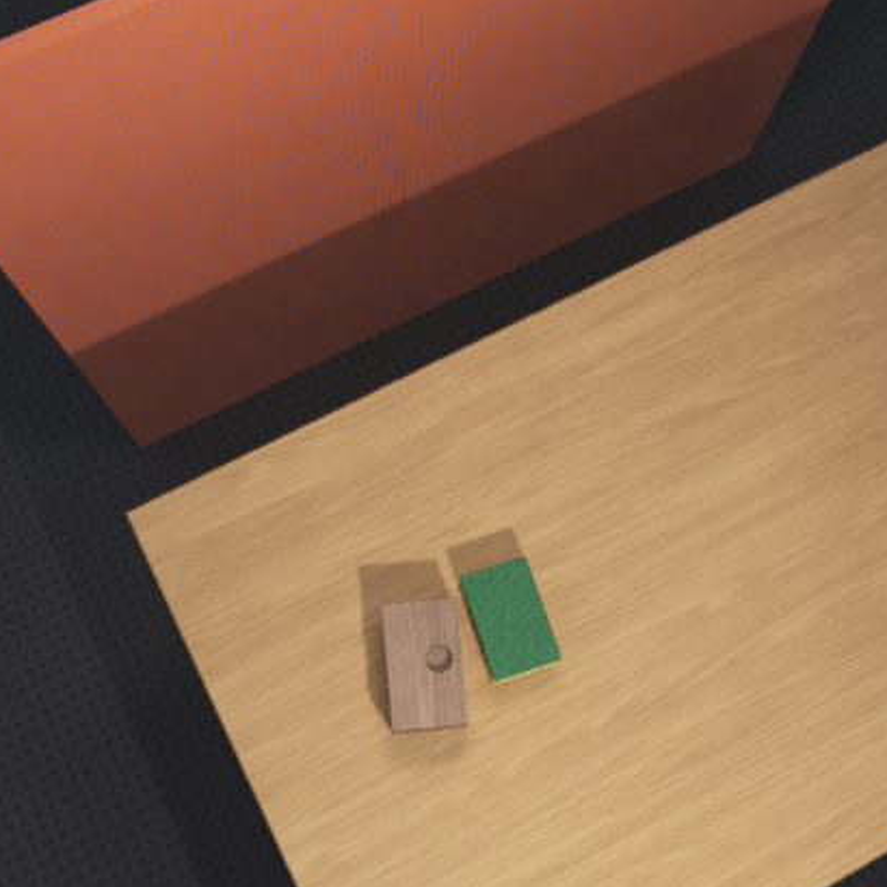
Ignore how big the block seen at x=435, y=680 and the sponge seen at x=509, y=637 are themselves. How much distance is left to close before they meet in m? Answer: 0.009 m
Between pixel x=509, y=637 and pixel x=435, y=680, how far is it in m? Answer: 0.072 m
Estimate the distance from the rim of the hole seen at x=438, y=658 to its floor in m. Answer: 0.011 m
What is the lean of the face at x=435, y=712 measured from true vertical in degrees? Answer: 90°
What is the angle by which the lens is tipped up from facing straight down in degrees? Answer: 16°
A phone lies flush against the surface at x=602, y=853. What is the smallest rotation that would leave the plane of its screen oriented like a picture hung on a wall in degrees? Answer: 90°
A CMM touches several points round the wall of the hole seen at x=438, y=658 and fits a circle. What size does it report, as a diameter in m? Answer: 0.023 m
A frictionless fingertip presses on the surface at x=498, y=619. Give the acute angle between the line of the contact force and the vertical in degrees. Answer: 0°
